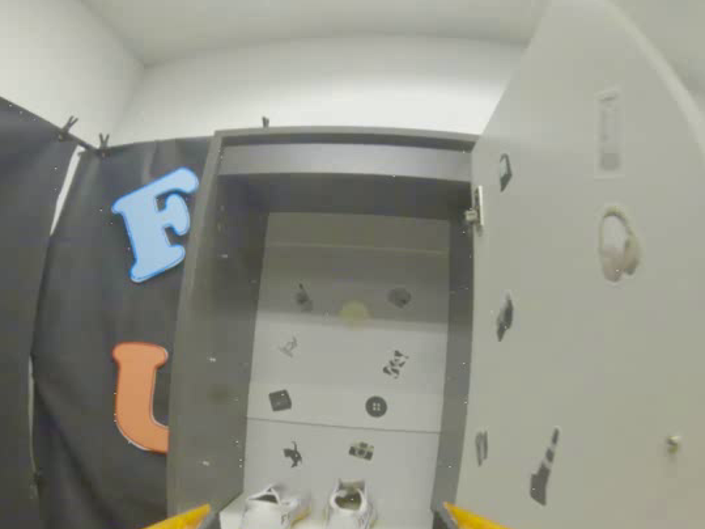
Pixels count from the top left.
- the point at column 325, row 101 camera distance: 1.662 meters
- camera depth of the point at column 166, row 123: 1.717 meters
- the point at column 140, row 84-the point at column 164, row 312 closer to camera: the point at column 164, row 312
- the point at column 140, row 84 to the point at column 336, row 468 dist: 2.216 meters
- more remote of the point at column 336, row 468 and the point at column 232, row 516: the point at column 336, row 468
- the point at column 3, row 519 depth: 0.615 meters
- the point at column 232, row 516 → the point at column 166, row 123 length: 1.805 meters
